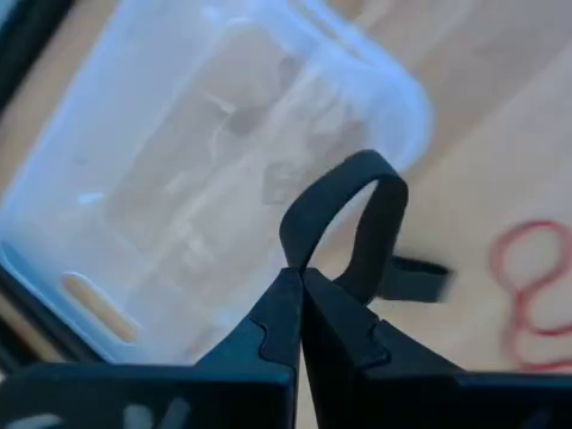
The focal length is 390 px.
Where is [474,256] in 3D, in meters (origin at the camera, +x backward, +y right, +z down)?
(-0.243, 0.114, 0.026)

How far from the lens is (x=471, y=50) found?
8.85 inches

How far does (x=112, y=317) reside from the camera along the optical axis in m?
0.282

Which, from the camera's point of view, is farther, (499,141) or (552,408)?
(499,141)

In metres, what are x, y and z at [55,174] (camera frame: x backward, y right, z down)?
(-0.268, -0.169, -0.029)

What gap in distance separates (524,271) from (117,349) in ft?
0.936

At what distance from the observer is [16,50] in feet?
0.795

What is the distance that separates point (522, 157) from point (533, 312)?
0.094 meters

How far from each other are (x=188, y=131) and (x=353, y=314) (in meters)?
0.205

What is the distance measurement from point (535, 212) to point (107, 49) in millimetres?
285

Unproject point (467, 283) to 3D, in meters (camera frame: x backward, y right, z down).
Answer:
(-0.247, 0.111, 0.042)

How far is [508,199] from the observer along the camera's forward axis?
23.6 cm

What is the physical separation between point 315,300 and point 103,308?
9.89 inches

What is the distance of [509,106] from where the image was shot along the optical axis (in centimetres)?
22.7

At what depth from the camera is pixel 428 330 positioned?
0.255 meters

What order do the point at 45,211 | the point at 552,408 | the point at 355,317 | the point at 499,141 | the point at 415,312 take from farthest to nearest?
the point at 45,211 > the point at 415,312 > the point at 499,141 > the point at 355,317 > the point at 552,408

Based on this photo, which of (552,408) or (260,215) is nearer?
(552,408)

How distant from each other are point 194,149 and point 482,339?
0.220m

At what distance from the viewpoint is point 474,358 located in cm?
25.4

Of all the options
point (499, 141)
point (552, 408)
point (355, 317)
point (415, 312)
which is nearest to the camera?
point (552, 408)

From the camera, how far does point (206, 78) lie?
24.4 centimetres

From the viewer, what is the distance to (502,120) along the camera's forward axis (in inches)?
9.01

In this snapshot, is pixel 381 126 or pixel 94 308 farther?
pixel 94 308
